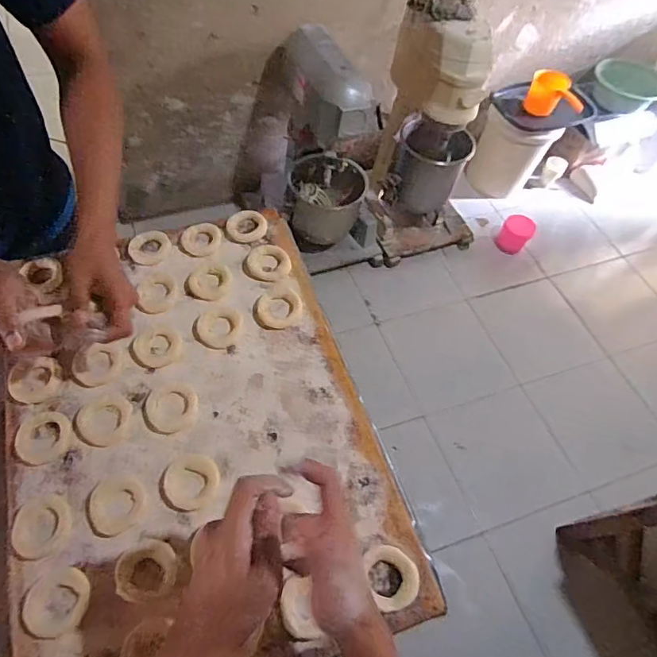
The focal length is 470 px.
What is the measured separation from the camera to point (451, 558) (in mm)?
1567

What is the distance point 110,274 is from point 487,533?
4.769 ft

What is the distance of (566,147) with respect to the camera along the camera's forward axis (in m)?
2.272

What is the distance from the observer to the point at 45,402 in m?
0.537

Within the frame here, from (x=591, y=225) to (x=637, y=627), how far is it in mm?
1861

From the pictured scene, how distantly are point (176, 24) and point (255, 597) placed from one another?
1.711 meters

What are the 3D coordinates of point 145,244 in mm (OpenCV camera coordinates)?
(-280, -127, 687)

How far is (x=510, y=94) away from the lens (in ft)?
6.951

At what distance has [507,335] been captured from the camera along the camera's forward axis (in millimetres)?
1988

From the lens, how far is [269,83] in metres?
1.695

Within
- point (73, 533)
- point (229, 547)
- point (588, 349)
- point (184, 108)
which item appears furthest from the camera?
point (588, 349)

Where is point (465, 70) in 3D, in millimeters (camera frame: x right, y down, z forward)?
(400, -766, 1467)

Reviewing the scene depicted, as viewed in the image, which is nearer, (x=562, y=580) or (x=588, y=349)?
(x=562, y=580)

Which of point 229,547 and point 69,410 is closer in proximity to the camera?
point 229,547

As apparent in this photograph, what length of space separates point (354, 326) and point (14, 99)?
1.524 m

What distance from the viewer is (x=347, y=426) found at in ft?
1.905

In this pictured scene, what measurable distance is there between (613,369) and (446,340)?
1.923 ft

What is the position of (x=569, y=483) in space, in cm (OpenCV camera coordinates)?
(83.5, 54.9, 170.9)

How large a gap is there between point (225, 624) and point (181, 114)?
1.722 m

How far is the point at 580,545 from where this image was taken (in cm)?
147.7

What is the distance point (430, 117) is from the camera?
5.506 feet

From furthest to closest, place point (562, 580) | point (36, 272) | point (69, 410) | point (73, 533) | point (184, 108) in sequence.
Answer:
point (184, 108)
point (562, 580)
point (36, 272)
point (69, 410)
point (73, 533)

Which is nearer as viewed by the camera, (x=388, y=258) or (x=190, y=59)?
(x=190, y=59)
